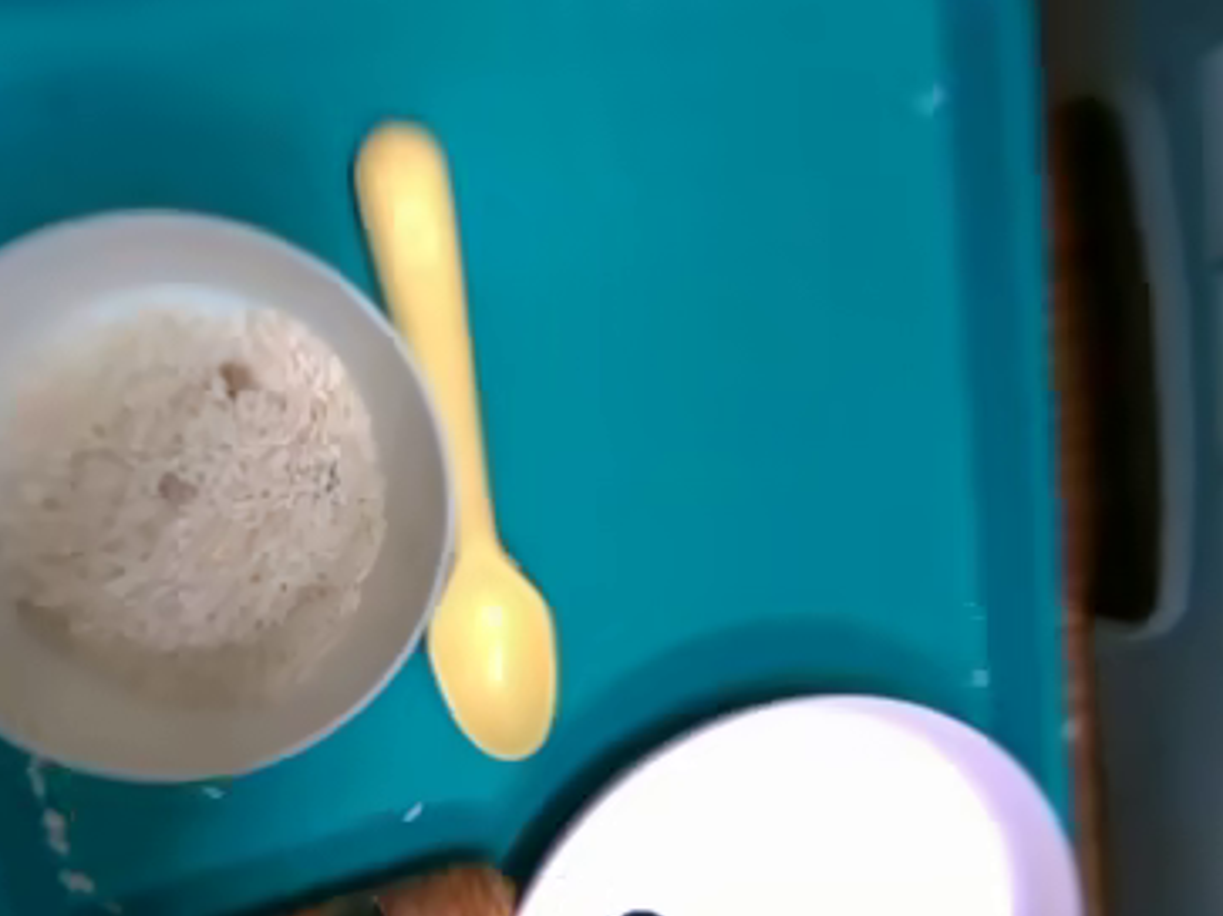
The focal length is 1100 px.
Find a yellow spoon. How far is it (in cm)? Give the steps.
Location: (490, 631)
Edge pixels: (409, 125), (510, 760)
Size in the image = √((510 − 409)² + (760 − 125)²) = 643 px
Physical size ≈ 16.2 cm
Distance = focal length × physical size / size in the image = 1100 × 16.2 / 643 = 27.7 cm
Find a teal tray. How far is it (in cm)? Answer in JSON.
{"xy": [739, 133], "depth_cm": 28.5}
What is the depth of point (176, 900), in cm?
29.4
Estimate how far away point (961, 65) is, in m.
0.291
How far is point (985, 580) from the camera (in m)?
0.326
